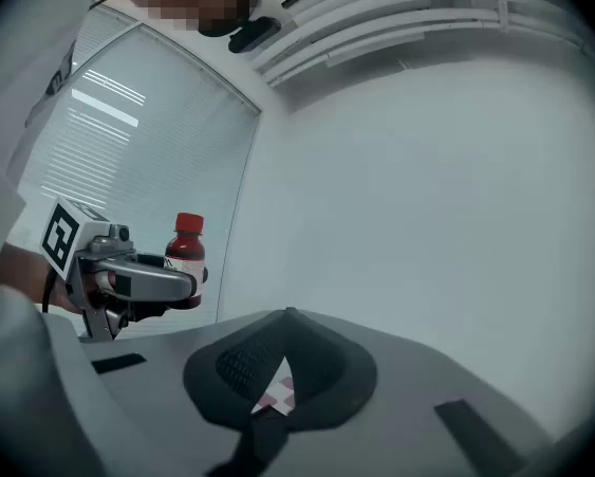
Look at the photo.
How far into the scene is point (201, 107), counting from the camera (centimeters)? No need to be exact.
Close to 64 centimeters.
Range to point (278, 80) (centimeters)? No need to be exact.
It's about 95 centimeters away.
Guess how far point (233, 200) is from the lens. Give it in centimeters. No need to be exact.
Roughly 84 centimeters from the viewpoint.
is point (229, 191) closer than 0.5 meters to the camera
no
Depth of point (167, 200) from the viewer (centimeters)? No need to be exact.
Its depth is about 58 centimeters.
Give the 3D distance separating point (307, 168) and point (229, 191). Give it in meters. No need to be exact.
That's roughly 0.47 meters.
